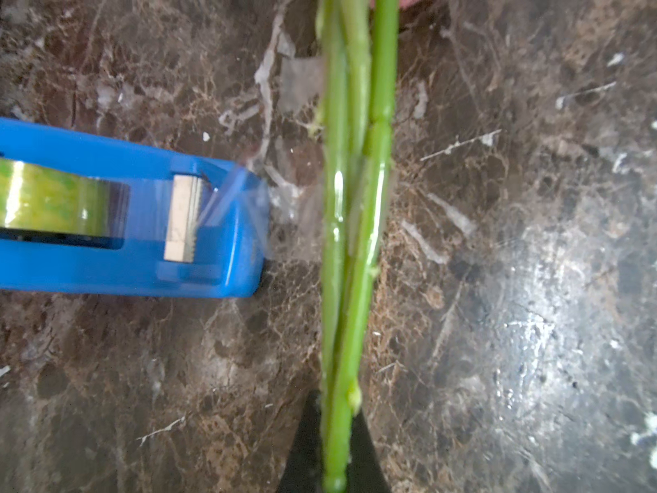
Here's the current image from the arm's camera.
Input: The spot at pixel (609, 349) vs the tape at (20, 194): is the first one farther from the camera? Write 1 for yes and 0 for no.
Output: 1
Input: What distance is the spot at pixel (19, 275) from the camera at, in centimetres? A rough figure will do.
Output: 9 centimetres.
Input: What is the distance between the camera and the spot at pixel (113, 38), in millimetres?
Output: 144 millimetres.
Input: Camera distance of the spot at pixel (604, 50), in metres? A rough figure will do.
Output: 0.11 metres.
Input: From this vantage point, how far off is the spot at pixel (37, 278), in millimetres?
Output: 92 millimetres.
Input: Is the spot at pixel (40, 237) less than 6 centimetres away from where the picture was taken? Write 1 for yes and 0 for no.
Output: 0
